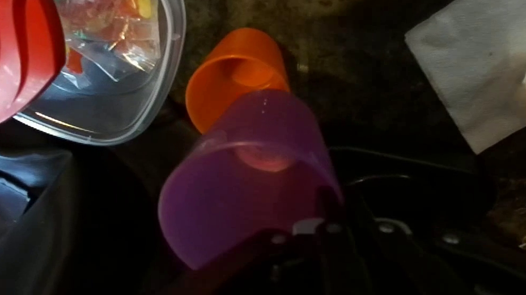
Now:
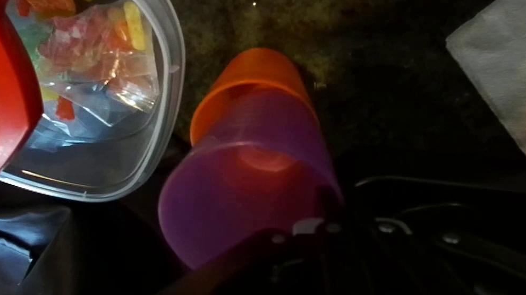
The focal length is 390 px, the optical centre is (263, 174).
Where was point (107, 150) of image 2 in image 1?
[110, 103]
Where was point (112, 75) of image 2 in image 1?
[122, 37]
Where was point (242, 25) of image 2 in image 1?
[235, 4]
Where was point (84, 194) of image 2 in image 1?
[88, 138]
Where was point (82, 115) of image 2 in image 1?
[89, 70]
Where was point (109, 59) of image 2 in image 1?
[120, 23]
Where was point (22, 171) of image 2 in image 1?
[35, 113]
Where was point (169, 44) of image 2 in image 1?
[173, 14]
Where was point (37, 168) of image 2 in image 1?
[48, 112]
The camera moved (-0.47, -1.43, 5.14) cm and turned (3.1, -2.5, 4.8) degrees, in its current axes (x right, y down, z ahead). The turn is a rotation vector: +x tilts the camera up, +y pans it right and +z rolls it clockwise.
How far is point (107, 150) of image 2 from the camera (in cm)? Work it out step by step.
In image 1: (110, 103)
Lens distortion: small
With the camera's turn undone = (110, 103) rotated by (-3.1, 2.5, -4.8) degrees = (126, 138)
Shift in x = 126 - 107 = 19 px
Pixels from centre = 126 - 263 = -137 px
Depth = (focal length * move right - pixels from centre * move ahead) / shift = (390 * (-0.47) - (-137) * 5.14) / 19 = (-183.3 - (-704.18)) / 19 = 520.88 / 19 = 27.4 cm
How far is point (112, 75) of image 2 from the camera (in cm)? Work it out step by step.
In image 1: (122, 37)
Lens distortion: small
With the camera's turn undone = (122, 37) rotated by (-3.1, 2.5, -4.8) degrees = (133, 73)
Shift in x = 133 - 112 = 21 px
Pixels from centre = 133 - 263 = -130 px
Depth = (focal length * move right - pixels from centre * move ahead) / shift = (390 * (-0.47) - (-130) * 5.14) / 21 = (-183.3 - (-668.2)) / 21 = 484.9 / 21 = 23.1 cm
